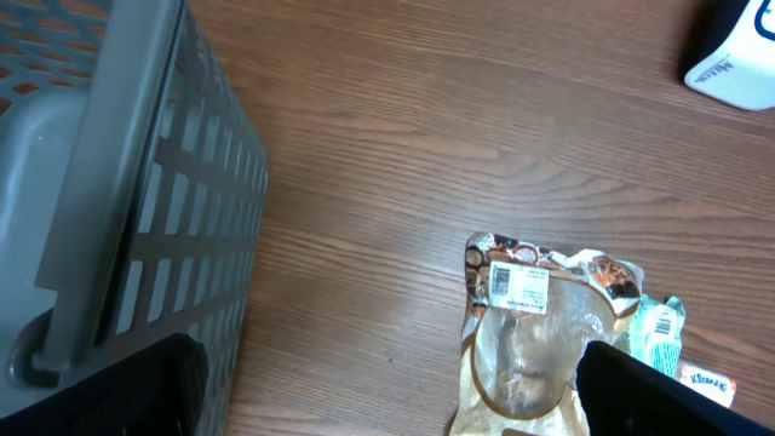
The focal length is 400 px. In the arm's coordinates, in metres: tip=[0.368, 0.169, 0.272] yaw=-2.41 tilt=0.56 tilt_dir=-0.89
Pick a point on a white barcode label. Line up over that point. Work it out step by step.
White barcode label: at (517, 280)
Going straight down, the gripper lands at: (378, 285)
Gap right in the picture ≈ 0.120 m
Gap up in the picture ≈ 0.008 m
Picture right, in the arm's axes = (cos(yaw), sin(yaw)) = (cos(-2.41), sin(-2.41)) = (-0.744, -0.668)
Picture up, in the arm's axes = (-sin(yaw), cos(yaw)) = (0.668, -0.744)
Move = gap right × picture right + gap up × picture up = 0.120 × (-0.744, -0.668) + 0.008 × (0.668, -0.744) = (-0.084, -0.086) m
New position = tip + move = (0.368, 0.169) + (-0.084, -0.086) = (0.284, 0.083) m
Length of the move = √((-0.084)² + (-0.086)²) = 0.120 m
Already lined up (within 0.02 m)? 0.120 ≥ 0.02, so no
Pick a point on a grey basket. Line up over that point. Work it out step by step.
Grey basket: at (133, 155)
Going straight down, the gripper lands at: (378, 285)
Gap right in the picture ≈ -0.070 m
Gap up in the picture ≈ 0.052 m
Picture right, in the arm's axes = (cos(yaw), sin(yaw)) = (cos(-2.41), sin(-2.41)) = (-0.744, -0.668)
Picture up, in the arm's axes = (-sin(yaw), cos(yaw)) = (0.668, -0.744)
Move = gap right × picture right + gap up × picture up = -0.070 × (-0.744, -0.668) + 0.052 × (0.668, -0.744) = (0.087, 0.008) m
New position = tip + move = (0.368, 0.169) + (0.087, 0.008) = (0.455, 0.177) m
Length of the move = √(0.087² + 0.008²) = 0.087 m
Already lined up (within 0.02 m)? 0.087 ≥ 0.02, so no
